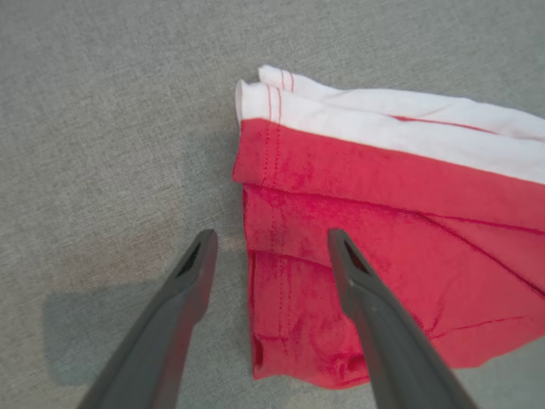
- How far does the garment at pixel (426,227) lie from the point of view of this shot, in mm? Just the number.
= 156
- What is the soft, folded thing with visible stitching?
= A piece of cloth, possibly a garment
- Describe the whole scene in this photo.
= A piece of red and white fabric lies loosely folded on a plain grey surface. Two dark gripper fingers reach in from the bottom of the picture, with one of them over the fabric.
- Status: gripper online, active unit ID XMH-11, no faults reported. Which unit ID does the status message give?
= The active unit ID is XMH-11.
- what depth is the spot at (301,96) at
(in mm) Just the number.
= 140
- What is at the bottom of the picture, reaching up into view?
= Two dark gripper fingers
- What's the camera depth reading for the spot at (146,151), in mm? Just the number.
= 136
